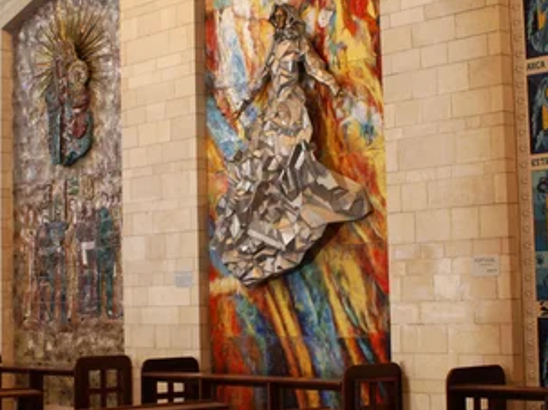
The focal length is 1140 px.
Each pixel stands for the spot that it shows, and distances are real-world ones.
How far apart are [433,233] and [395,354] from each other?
1011mm

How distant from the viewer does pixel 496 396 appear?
785 cm

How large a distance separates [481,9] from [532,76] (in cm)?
63

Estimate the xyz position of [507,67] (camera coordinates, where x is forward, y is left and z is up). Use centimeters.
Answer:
(850, -171, 101)

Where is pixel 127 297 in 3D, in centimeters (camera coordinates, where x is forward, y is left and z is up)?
(1132, 146, -92)

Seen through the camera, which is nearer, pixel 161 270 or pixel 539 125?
pixel 539 125

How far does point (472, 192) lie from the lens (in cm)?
855

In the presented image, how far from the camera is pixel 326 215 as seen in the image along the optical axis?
9.58 m

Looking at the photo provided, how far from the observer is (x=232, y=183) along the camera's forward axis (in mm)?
10495

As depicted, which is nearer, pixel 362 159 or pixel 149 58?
pixel 362 159

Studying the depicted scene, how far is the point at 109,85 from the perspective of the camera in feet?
39.0

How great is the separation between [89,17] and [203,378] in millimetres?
4514

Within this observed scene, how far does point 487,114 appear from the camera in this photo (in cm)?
849

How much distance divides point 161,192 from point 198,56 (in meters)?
1.36

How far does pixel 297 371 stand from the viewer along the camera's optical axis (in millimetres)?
9773

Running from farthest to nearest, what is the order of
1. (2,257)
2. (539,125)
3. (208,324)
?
(2,257), (208,324), (539,125)

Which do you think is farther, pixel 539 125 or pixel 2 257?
pixel 2 257

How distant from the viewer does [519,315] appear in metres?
8.35

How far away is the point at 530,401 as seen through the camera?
8.31m

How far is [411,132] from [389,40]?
79 cm

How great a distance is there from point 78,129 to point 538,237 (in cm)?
563

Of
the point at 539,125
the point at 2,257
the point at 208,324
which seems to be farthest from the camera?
the point at 2,257

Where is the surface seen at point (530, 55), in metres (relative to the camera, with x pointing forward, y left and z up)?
(8.48, -1.88, 1.10)
